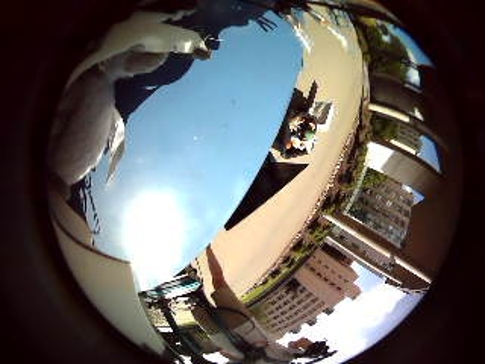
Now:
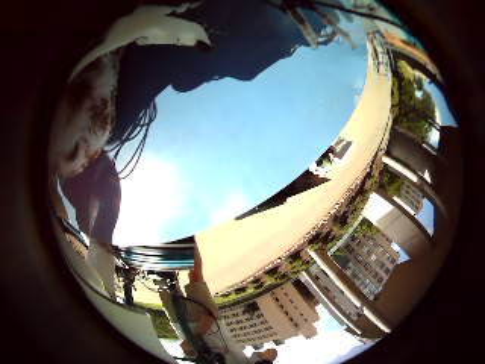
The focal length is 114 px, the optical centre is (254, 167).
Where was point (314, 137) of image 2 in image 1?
[217, 178]
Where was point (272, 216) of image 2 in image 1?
[278, 197]
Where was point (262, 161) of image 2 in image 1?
[169, 232]
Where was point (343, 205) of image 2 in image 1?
[343, 163]
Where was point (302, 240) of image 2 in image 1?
[315, 209]
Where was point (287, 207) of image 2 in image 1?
[290, 184]
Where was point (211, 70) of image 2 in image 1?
moved
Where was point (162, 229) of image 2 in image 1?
[151, 277]
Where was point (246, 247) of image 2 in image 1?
[263, 235]
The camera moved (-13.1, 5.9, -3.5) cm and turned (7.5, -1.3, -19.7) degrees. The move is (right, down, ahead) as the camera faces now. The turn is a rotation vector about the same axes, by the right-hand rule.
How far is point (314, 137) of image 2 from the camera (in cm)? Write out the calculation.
In image 1: (217, 178)
Lens distortion: too large to triangulate
Depth by eye ≈ 15.4 cm
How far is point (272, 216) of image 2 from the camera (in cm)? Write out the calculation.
In image 1: (278, 197)
Lens distortion: small
With the camera's turn undone = (278, 197) rotated by (-7.5, 1.3, 19.7) degrees = (267, 221)
Disparity in x = 267 − 272 = -5 px, too small to triangulate
Depth by eye ≈ 170.1 cm
